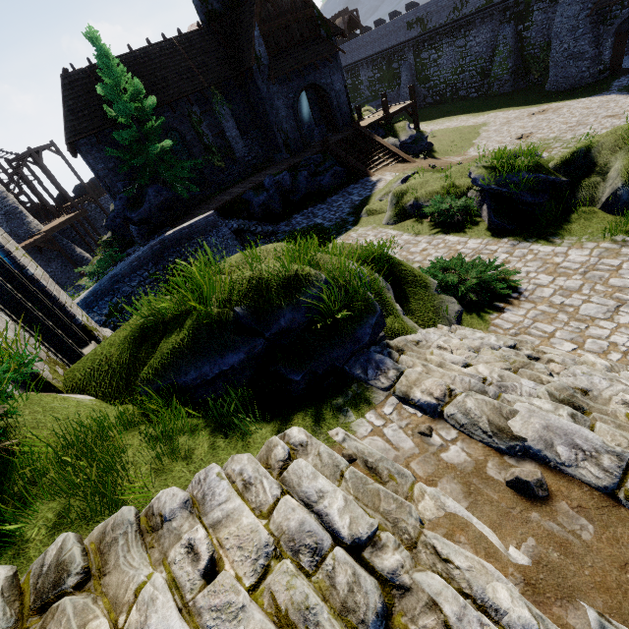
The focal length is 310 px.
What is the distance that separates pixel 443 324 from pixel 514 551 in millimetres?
4730

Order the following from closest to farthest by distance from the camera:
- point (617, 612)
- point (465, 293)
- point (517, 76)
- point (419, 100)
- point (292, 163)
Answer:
point (617, 612) → point (465, 293) → point (292, 163) → point (517, 76) → point (419, 100)

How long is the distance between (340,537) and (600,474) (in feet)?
7.74

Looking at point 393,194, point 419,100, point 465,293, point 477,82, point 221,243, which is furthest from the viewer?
point 419,100

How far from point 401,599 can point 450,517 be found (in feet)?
2.84

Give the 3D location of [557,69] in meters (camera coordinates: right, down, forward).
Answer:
(21.51, -21.69, 27.81)

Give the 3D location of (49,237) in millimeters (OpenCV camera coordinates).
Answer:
(-23660, -6892, 28094)

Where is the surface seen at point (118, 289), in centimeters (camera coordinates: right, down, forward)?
(-841, -107, 1348)

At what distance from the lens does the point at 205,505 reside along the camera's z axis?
282cm

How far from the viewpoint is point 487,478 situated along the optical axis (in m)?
3.05

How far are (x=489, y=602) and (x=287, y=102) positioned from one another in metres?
26.3

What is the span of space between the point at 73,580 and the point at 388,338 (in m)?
5.14

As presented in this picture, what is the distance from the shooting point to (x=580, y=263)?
24.6 ft

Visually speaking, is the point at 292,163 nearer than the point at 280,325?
No

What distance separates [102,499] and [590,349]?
24.0ft

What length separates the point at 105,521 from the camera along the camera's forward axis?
260 centimetres

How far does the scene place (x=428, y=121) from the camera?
117ft

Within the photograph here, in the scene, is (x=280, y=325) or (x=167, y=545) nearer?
(x=167, y=545)

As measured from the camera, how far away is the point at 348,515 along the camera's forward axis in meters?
2.64

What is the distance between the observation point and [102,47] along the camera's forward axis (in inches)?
643

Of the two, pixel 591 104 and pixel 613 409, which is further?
pixel 591 104

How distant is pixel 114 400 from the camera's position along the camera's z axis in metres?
4.88

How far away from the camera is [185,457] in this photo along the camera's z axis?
3500 millimetres
